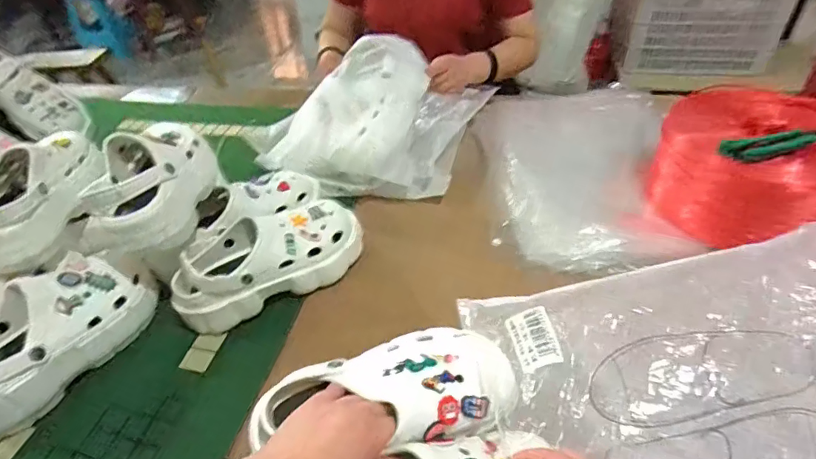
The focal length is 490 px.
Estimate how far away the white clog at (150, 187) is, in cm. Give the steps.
Endpoints: (90, 185), (217, 185)
True size: about 17.1 cm
Size in the image = 217 - 90 = 127 px
Distance from the camera = focal length * true size / size in the image = 490 * 17.1 / 127 = 66.0 cm
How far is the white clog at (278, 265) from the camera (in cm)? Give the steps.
Endpoints: (171, 305), (359, 221)
True size: about 28.5 cm
Size in the image = sqrt((359 - 171)^2 + (305 - 221)^2) = 206 px
Distance from the camera = focal length * true size / size in the image = 490 * 28.5 / 206 = 67.8 cm
